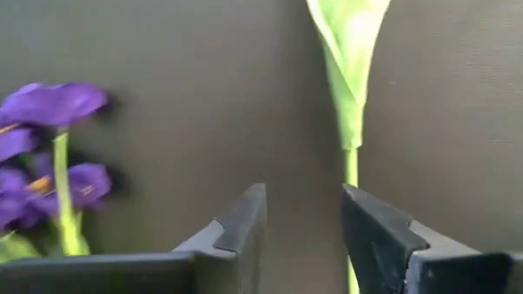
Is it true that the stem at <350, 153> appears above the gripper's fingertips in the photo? Yes.
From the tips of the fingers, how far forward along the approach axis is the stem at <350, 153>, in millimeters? Estimated 24 millimeters.
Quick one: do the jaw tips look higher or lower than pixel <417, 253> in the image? The jaw tips are higher in the image.
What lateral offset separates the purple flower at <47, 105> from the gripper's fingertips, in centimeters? 10.7 centimeters left, more or less.
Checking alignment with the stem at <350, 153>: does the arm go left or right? I'm going with right.
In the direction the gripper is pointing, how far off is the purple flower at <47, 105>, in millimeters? Approximately 17 millimeters.
